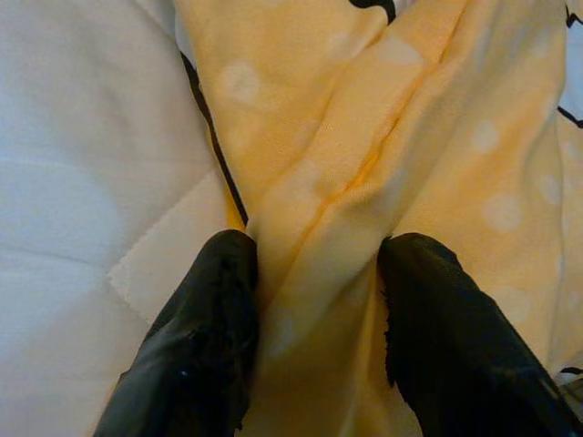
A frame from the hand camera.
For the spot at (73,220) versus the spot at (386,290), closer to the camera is the spot at (386,290).
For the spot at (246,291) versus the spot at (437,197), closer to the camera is the spot at (246,291).
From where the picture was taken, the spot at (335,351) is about 8.6 cm away.
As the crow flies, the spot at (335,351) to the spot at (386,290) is 1.8 cm.
